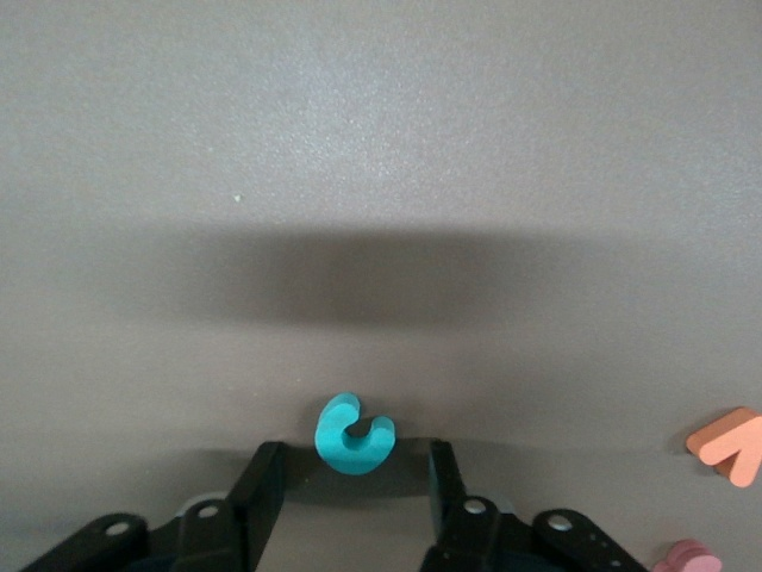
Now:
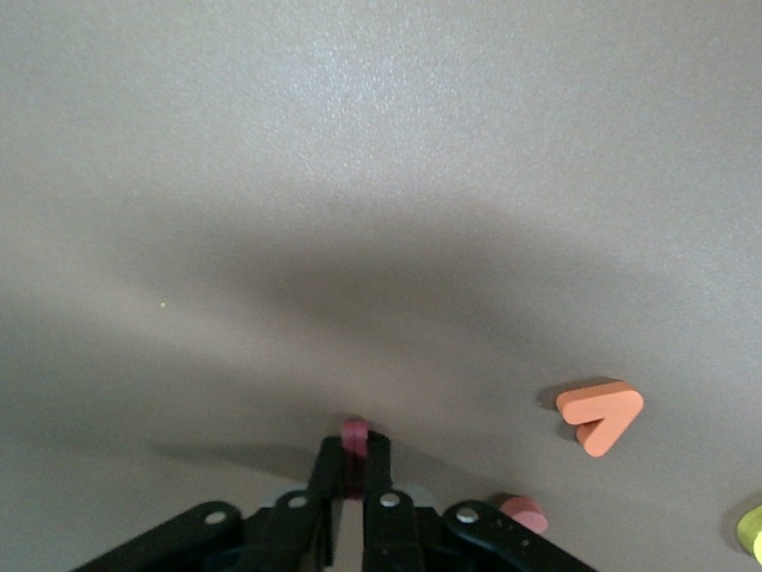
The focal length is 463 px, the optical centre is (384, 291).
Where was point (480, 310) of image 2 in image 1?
[590, 386]
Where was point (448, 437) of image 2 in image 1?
[594, 508]
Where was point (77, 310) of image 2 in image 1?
hidden
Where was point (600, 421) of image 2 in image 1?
[738, 453]
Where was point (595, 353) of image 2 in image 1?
[709, 389]
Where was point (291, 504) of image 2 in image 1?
on the gripper
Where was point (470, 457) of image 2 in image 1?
[621, 519]
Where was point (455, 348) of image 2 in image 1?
[577, 427]
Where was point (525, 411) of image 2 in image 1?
[660, 462]
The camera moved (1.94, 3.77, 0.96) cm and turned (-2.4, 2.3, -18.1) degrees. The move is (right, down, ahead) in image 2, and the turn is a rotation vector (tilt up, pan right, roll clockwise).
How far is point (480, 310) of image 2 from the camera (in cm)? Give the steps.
Match in image 1: (590, 386)
Lens distortion: small
With the camera's turn undone = (590, 386) rotated by (2.4, -2.3, 18.1) degrees = (531, 420)
Disparity in y = 420 - 310 = 110 px
Pixels from centre = 420 - 291 = 129 px
Depth = (focal length * move down - pixels from centre * move ahead) / disparity = (463 * 3.77 - 129 * 0.96) / 110 = (1745.51 - 123.84) / 110 = 1621.67 / 110 = 14.7 cm
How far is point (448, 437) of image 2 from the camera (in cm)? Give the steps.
Match in image 1: (594, 508)
Lens distortion: small
With the camera's turn undone = (594, 508) rotated by (2.4, -2.3, 18.1) degrees = (497, 532)
Disparity in y = 532 - 437 = 95 px
Pixels from centre = 532 - 291 = 241 px
Depth = (focal length * move down - pixels from centre * move ahead) / disparity = (463 * 3.77 - 241 * 0.96) / 95 = (1745.51 - 231.36) / 95 = 1514.15 / 95 = 15.9 cm
